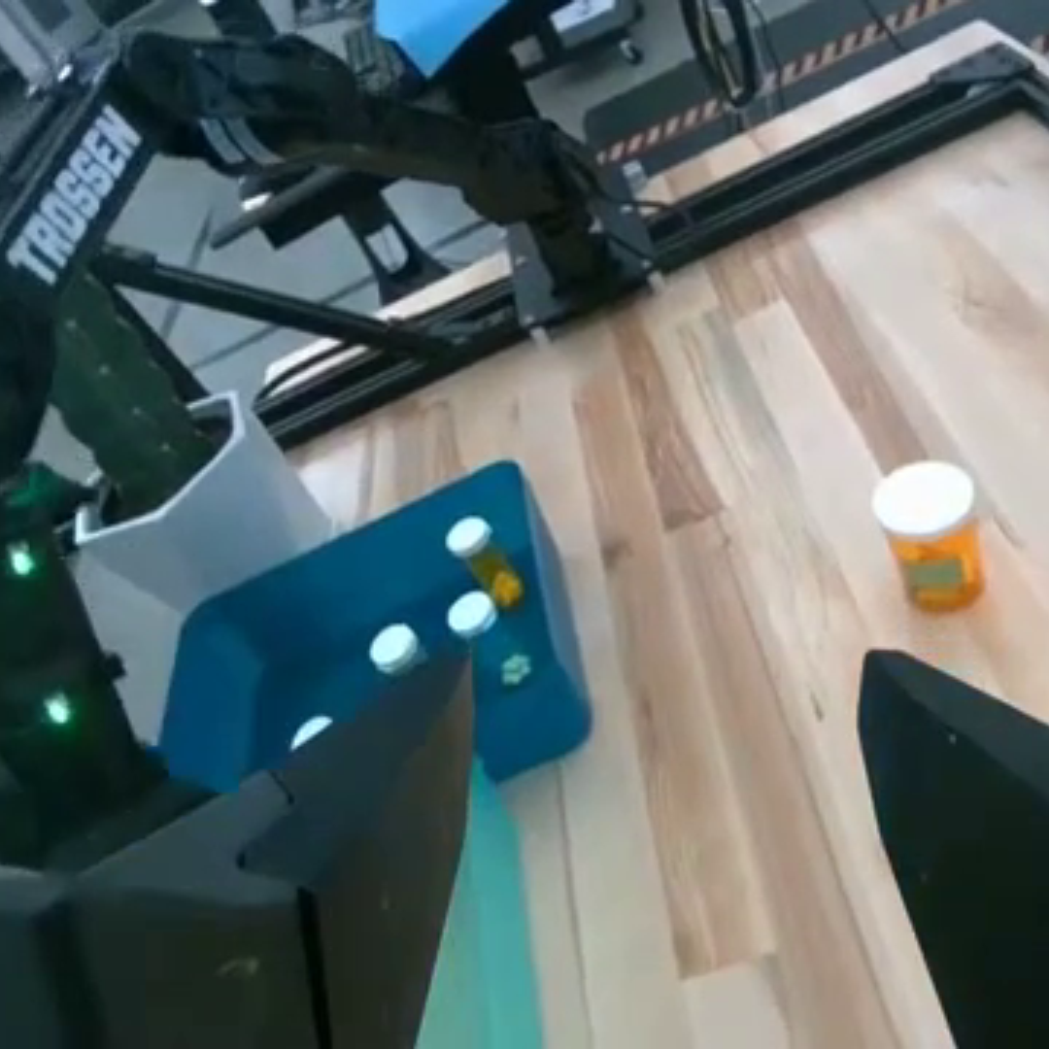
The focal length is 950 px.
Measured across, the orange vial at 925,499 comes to 40 mm.
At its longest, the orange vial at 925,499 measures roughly 73 mm.
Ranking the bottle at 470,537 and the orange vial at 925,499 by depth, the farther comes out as the bottle.
